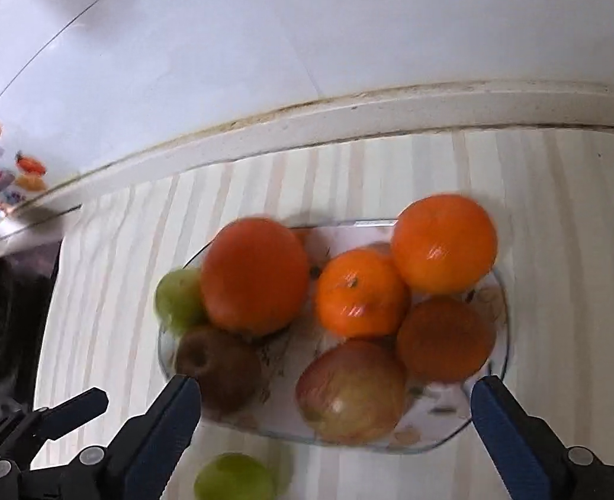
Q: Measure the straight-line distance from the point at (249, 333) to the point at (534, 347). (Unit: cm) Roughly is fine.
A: Going straight from the point at (249, 333) to the point at (534, 347) covers 20 cm.
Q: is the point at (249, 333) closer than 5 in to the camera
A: nope
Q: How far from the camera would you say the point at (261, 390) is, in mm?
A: The camera sees the point at (261, 390) at a depth of 264 mm.
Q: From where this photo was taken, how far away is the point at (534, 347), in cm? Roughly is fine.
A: Looking through the camera, the point at (534, 347) is about 21 cm away.
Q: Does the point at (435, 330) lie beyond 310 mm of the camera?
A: nope
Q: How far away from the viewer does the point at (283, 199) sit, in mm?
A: From where the picture was taken, the point at (283, 199) is about 344 mm away.
